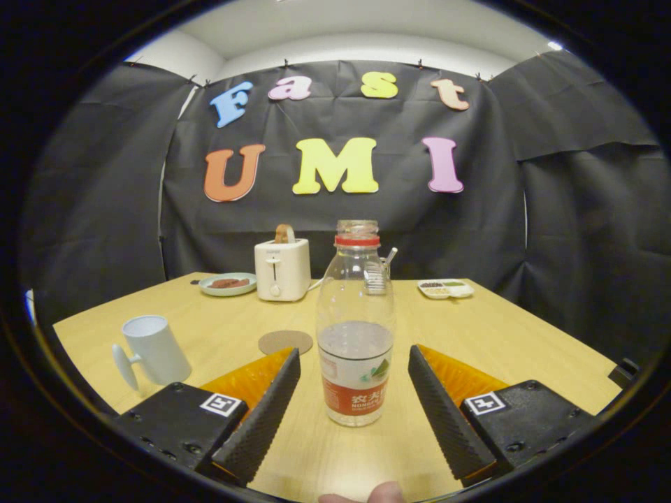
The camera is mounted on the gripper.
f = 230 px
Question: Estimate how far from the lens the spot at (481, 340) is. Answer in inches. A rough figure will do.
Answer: 13 inches

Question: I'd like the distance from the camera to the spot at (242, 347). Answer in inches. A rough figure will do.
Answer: 14 inches

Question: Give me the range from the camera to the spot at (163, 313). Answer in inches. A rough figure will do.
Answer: 18 inches

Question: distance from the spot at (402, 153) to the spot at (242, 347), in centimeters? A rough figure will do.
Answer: 94 centimeters

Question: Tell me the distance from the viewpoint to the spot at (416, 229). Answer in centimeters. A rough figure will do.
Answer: 86 centimeters

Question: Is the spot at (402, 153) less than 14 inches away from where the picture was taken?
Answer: no

